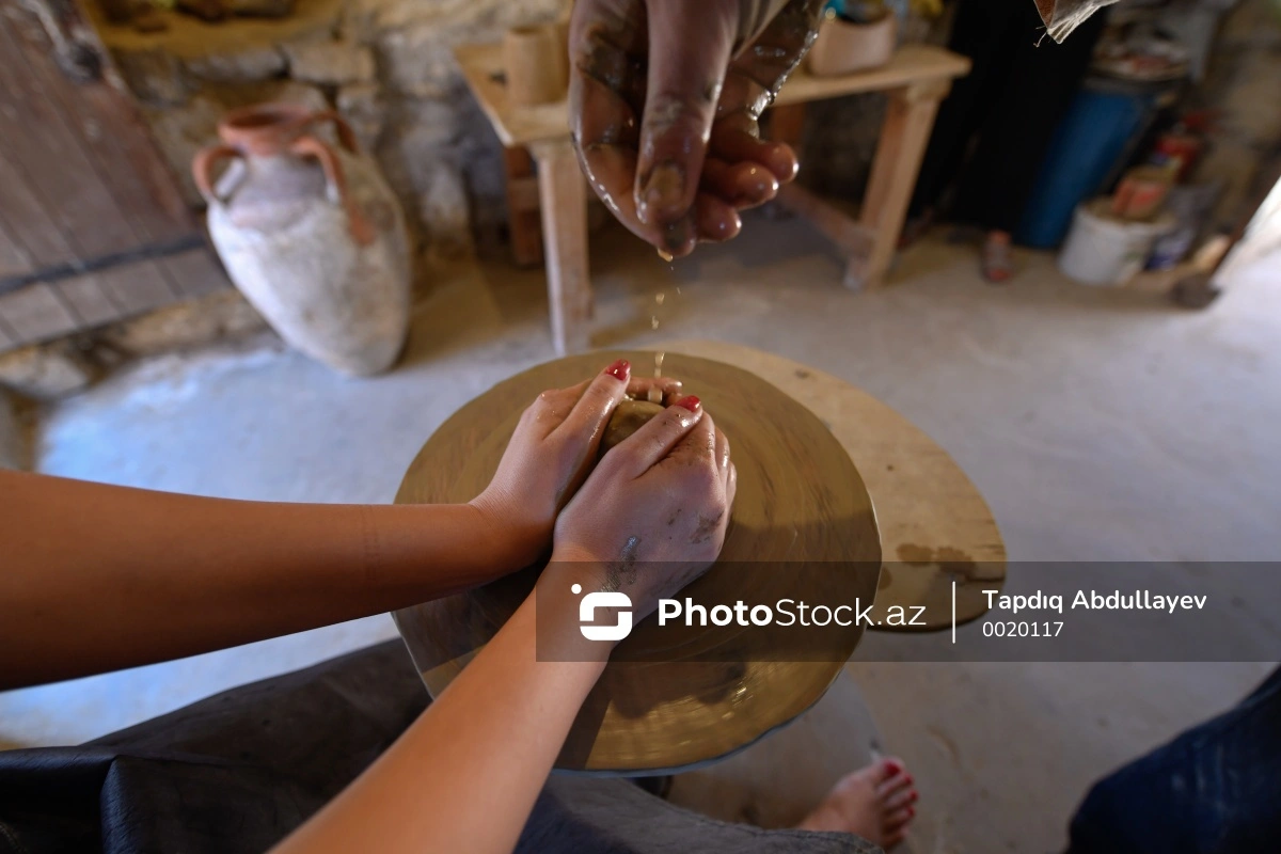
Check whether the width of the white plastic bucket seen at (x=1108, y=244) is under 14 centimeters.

no

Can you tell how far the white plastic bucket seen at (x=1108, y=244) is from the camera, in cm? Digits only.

163.9

